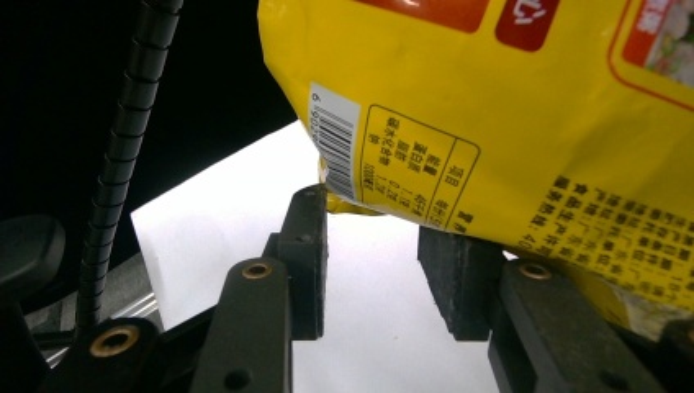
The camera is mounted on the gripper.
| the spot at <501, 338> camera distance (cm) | 7.3 |
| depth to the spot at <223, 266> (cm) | 30.7 |
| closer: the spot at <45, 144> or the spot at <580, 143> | spot at <580, 143> |
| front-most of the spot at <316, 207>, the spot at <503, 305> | spot at <503, 305> |
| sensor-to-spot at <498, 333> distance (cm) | 7.4 |
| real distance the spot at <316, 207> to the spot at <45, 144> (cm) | 103.8 |
